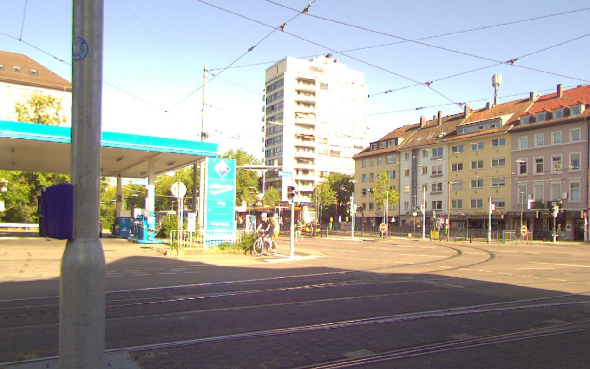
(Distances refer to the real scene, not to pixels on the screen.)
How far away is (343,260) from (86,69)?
47.5 ft

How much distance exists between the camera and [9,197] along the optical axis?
43174 millimetres

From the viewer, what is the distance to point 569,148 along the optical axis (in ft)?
190

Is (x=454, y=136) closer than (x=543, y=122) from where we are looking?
No

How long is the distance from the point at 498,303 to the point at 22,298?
790 cm

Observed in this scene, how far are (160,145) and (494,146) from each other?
56400mm

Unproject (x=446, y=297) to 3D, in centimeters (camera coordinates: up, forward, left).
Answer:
(-192, 804, -267)

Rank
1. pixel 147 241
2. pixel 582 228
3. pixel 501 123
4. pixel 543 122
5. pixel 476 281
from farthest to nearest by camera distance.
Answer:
1. pixel 501 123
2. pixel 543 122
3. pixel 582 228
4. pixel 147 241
5. pixel 476 281

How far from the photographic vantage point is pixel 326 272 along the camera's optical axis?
1164cm

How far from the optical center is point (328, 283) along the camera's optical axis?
9.80 metres

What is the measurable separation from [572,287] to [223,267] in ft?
28.4

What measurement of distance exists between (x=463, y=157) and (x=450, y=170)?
2893 millimetres

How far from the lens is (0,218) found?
46550mm

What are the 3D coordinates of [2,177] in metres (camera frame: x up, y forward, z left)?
(0.72, 47.86, 31.12)

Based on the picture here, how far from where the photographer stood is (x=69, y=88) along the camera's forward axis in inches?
62.0

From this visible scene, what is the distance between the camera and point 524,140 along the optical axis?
62.8 m

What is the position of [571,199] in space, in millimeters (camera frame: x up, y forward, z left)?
(-1843, 57100, -33911)

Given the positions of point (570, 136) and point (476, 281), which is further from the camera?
point (570, 136)

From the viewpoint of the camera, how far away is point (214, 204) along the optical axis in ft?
64.7

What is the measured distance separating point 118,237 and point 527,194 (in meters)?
54.6

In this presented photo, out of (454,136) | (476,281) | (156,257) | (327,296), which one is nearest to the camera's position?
(327,296)

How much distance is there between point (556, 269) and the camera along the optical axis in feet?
44.0

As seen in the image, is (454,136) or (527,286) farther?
(454,136)
